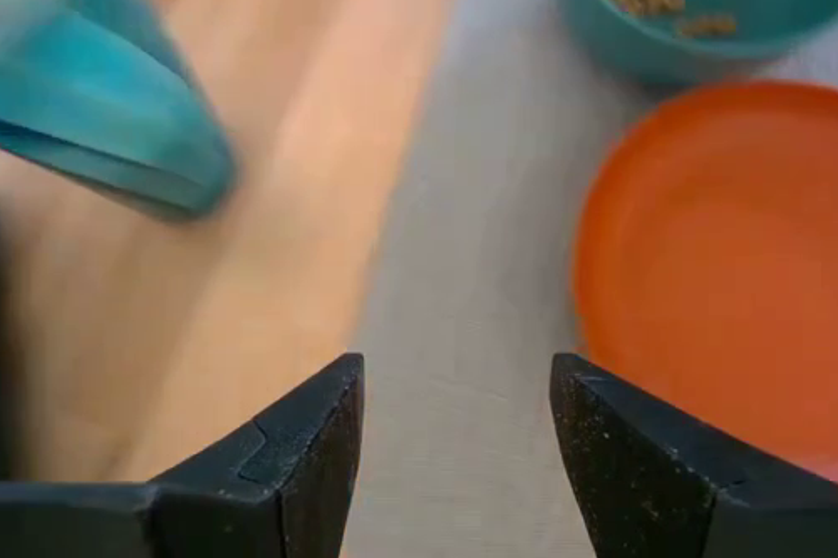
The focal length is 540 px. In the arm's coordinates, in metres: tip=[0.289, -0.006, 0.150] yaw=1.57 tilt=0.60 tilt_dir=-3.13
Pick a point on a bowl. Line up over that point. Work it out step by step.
Bowl: pixel (786, 4)
Spot straight below the gripper: (431, 400)
Error right in the image ≈ 0.179 m
Error up in the image ≈ 0.189 m
Image right, in the arm's axes = (cos(yaw), sin(yaw)) = (cos(1.57), sin(1.57)) = (0.001, 1.000)
Image up, in the arm's axes = (-sin(yaw), cos(yaw)) = (-1.000, 0.001)
Move = error right * image right + error up * image up = 0.179 * (0.001, 1.000) + 0.189 * (-1.000, 0.001) = (-0.189, 0.179) m
Target = tip + move = (0.289, -0.006) + (-0.189, 0.179) = (0.100, 0.173) m
Distance to move = sqrt((-0.189)^2 + 0.179^2) = 0.260 m
Lined up to begin with (within 0.02 m)? 0.260 >= 0.02, so no
